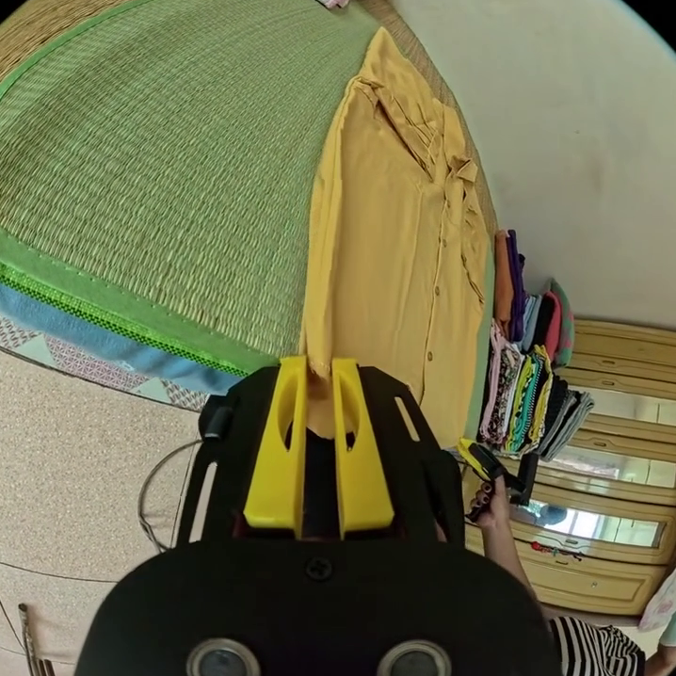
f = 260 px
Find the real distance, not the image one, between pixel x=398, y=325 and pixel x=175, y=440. 28.4in
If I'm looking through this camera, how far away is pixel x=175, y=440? 26.0in
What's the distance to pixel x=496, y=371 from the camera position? 38.1in
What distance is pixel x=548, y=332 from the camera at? 49.6in
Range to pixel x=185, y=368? 6.7in
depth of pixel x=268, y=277 7.5in
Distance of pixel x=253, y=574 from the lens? 1.5in
